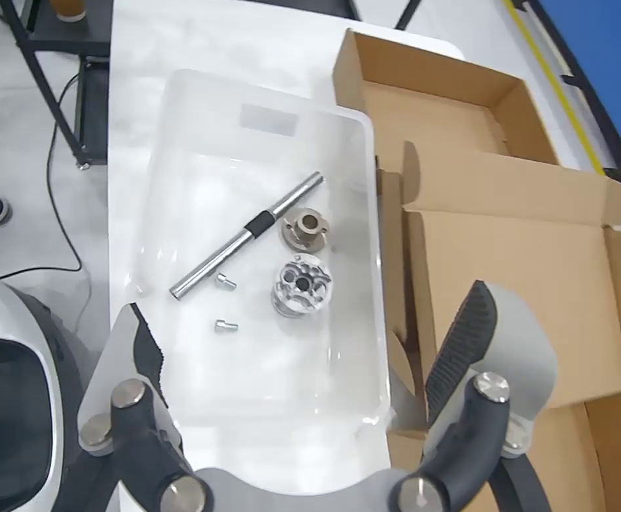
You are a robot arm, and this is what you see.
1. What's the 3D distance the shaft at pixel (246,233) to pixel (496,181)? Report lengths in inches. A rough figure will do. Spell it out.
Eleven inches.
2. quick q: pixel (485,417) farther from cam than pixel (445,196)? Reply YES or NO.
NO.
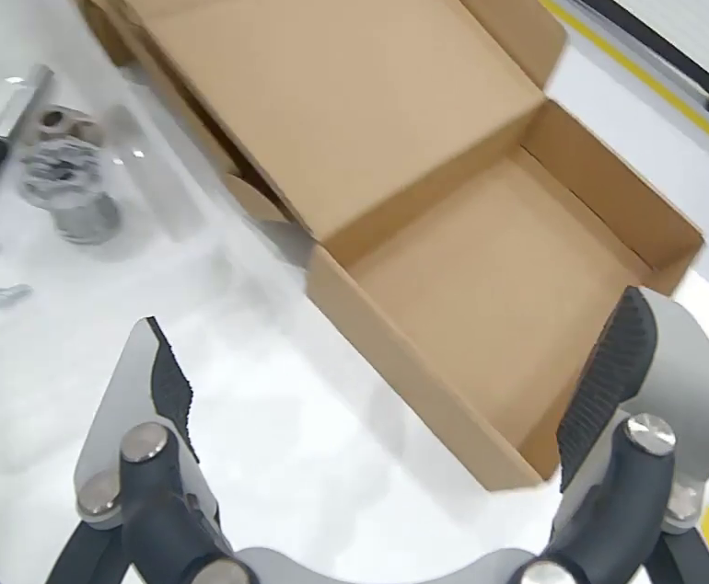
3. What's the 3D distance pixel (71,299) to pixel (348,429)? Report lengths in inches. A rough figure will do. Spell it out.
Eight inches.
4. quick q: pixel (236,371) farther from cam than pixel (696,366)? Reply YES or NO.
YES.
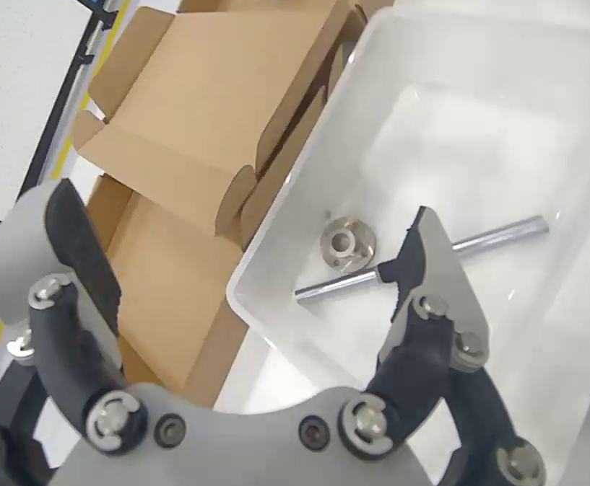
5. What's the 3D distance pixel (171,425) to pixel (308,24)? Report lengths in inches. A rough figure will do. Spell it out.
Fourteen inches.
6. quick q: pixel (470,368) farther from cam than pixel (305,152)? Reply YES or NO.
NO.
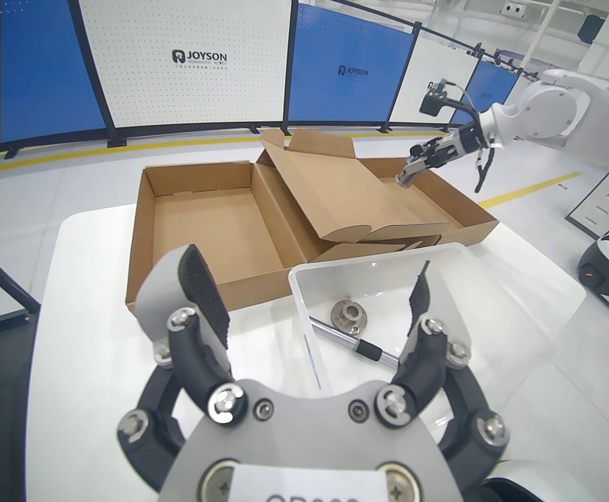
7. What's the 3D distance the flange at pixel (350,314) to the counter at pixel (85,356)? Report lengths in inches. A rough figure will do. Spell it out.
Fifteen inches.
